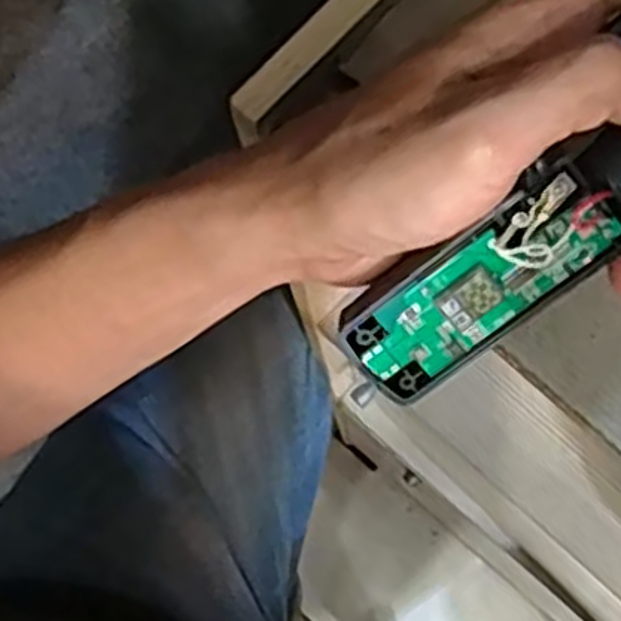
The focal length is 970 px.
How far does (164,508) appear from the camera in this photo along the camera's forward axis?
597 millimetres

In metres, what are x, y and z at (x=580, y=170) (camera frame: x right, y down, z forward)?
(0.077, -0.040, 0.278)

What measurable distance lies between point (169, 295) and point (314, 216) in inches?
2.62

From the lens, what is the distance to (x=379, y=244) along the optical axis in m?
0.27

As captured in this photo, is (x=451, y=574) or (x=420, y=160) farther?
(x=451, y=574)

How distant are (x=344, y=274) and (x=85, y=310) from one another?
8.6 cm

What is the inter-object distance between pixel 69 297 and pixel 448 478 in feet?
1.85

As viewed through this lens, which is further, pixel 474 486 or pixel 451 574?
pixel 451 574

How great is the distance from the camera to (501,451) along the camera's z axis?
0.57 m

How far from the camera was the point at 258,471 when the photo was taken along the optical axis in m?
0.66

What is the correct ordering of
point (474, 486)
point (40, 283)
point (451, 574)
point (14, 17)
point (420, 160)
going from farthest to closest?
point (451, 574), point (474, 486), point (14, 17), point (40, 283), point (420, 160)

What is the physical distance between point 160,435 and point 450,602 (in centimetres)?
65.3

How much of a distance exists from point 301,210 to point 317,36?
85 millimetres

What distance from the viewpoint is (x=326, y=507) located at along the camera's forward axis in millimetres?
1192

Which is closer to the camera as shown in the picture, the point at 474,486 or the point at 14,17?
the point at 14,17

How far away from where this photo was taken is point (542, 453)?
22.20 inches

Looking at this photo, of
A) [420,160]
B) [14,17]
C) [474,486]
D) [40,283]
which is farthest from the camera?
[474,486]

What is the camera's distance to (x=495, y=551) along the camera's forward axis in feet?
3.73

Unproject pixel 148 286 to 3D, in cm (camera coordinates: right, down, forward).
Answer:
(-5.1, -0.7, 31.4)

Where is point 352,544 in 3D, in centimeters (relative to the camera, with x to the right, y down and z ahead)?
(5.2, 28.9, 117.8)

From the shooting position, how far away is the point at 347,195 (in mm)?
264

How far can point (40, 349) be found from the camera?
33.5 centimetres

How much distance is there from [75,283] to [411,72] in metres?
0.13
